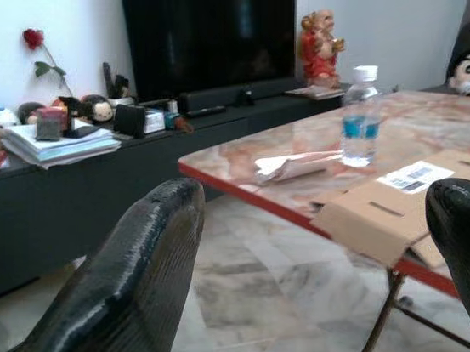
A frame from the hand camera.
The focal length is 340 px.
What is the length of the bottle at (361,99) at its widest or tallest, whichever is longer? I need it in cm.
13.9 cm
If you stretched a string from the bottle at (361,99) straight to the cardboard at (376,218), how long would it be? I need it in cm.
19.9 cm
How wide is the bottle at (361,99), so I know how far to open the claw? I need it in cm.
4.9 cm
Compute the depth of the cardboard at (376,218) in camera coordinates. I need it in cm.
34.3 cm
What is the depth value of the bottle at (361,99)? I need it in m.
0.467 m
